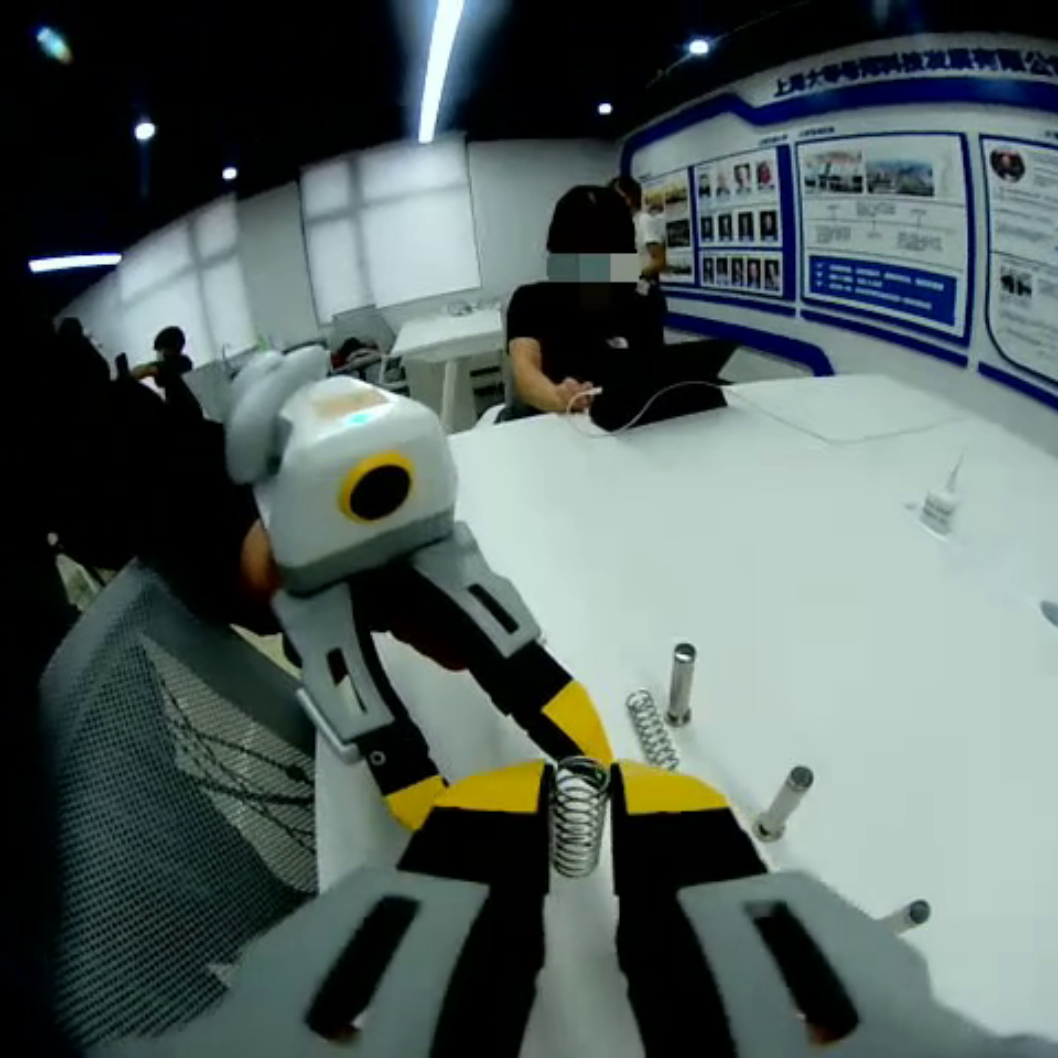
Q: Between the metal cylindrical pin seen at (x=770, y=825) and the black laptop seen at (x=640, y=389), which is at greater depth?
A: black laptop
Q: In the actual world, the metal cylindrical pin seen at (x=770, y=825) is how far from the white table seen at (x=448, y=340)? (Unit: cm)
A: 208.4
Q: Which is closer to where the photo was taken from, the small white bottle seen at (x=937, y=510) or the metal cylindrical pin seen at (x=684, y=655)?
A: metal cylindrical pin
